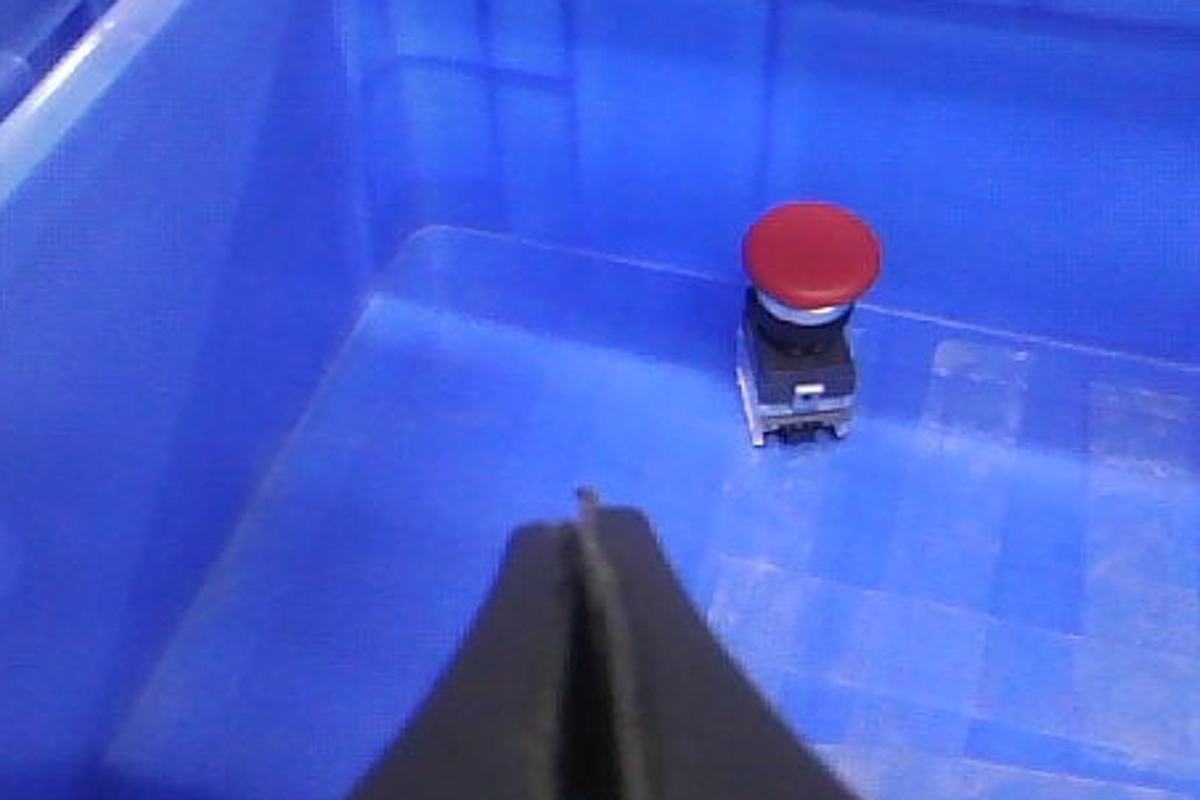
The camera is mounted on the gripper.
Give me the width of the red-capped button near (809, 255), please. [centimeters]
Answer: I'd estimate 3.7 cm.
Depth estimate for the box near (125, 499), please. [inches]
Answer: The camera is 12.5 in from the box near (125, 499).
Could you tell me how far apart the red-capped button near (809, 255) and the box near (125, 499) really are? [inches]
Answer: About 7.3 in, straight-line.
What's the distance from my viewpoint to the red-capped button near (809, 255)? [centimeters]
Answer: Around 35.1 cm.
